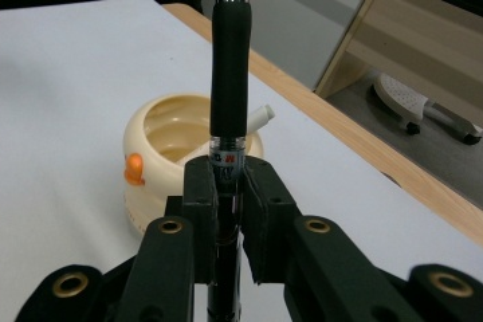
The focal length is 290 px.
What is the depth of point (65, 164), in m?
0.286
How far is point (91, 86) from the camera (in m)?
0.372
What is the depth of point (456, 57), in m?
1.056
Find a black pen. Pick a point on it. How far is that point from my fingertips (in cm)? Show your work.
Where the fingertips would meet: at (222, 177), depth ≈ 11.2 cm
Black pen: at (226, 16), depth ≈ 8.2 cm
Forward = object depth − fingertip depth = 8.2 − 11.2 = -3.0 cm
Right of the fingertips ≈ -0.1 cm
Down from the fingertips ≈ -4.7 cm
Straight-line distance = √(forward² + right² + down²) = √((-3.0)² + (-0.1)² + (-4.7)²) = 5.6 cm
